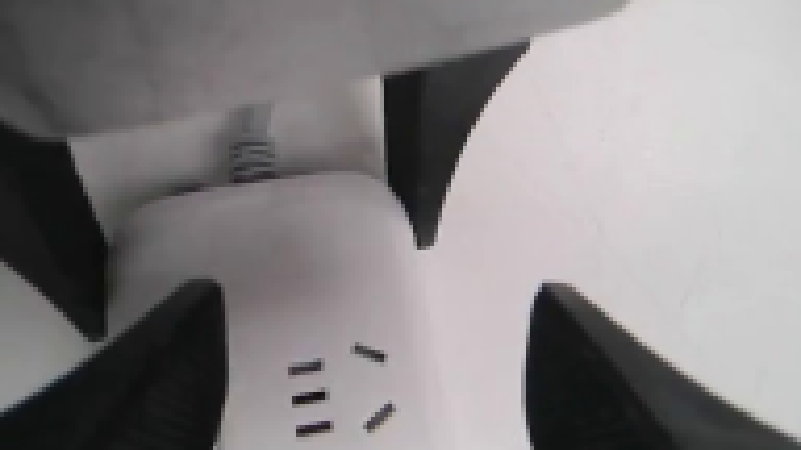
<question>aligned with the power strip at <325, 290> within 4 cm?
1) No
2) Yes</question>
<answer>2)</answer>
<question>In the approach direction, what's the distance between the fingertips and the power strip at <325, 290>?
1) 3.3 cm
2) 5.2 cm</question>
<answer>2)</answer>
